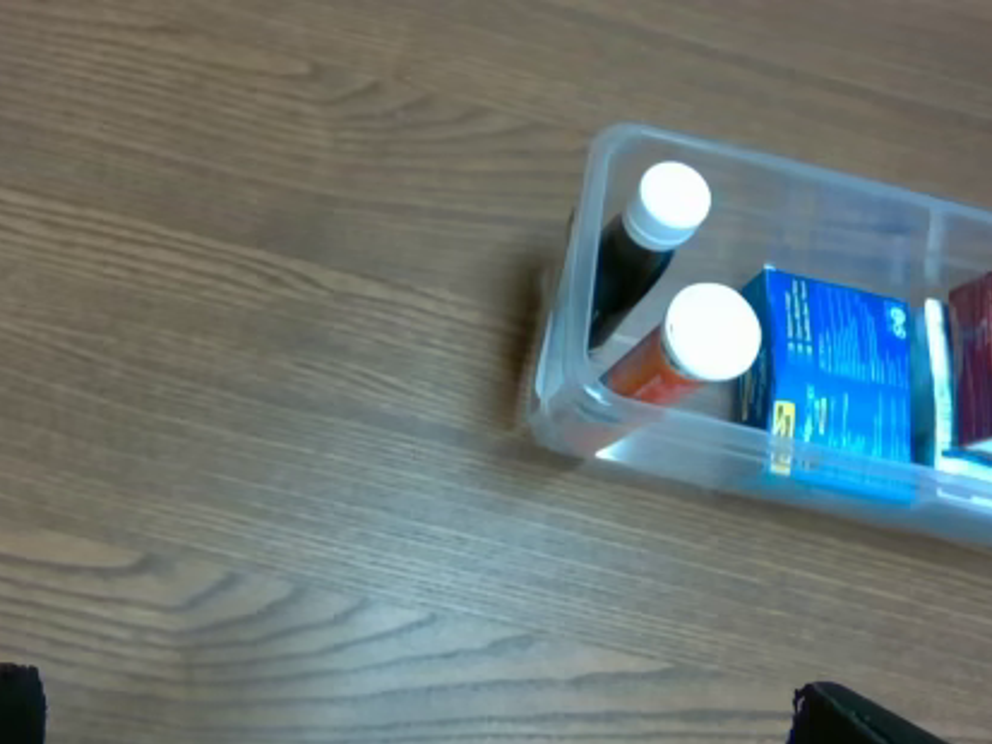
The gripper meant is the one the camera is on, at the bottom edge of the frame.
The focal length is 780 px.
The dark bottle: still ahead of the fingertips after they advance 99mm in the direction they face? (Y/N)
Y.
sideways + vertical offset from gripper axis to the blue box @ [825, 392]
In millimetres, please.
Right 202mm; down 77mm.
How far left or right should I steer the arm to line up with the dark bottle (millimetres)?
Right 98mm.
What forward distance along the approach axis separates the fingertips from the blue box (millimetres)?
About 282mm.
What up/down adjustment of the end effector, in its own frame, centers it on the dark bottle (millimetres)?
Up 15mm.
